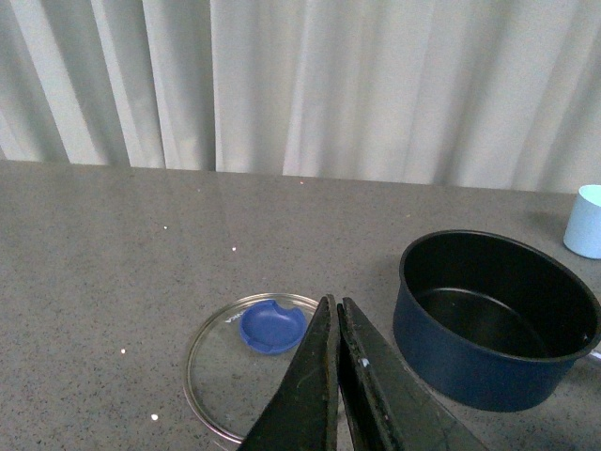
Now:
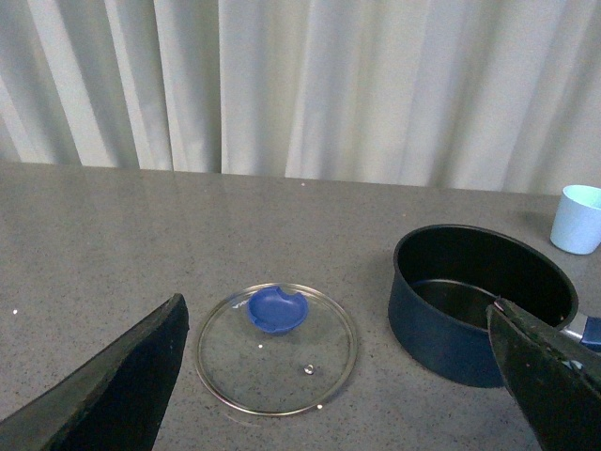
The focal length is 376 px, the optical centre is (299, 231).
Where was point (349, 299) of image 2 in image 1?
hidden
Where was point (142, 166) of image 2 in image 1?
[132, 164]
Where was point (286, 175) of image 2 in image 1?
[284, 172]
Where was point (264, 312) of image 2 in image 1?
[258, 330]
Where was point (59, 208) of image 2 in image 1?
[44, 209]
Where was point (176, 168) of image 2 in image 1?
[168, 166]
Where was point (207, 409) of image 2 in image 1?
[195, 438]
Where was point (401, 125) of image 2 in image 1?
[405, 120]
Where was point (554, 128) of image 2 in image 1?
[566, 123]
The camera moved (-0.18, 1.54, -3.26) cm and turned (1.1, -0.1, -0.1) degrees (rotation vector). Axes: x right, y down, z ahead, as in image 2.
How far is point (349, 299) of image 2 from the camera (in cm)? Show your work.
In image 1: hidden, so can't triangulate
Estimated depth ≈ 45.6 cm
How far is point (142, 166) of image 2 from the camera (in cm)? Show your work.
In image 1: (132, 164)
Lens distortion: small
Without the rotation = (132, 164) rotated by (-1.1, 0.1, 0.1) degrees = (133, 171)
Disparity in x = 133 - 142 = -9 px, too small to triangulate
Estimated depth ≈ 75.9 cm
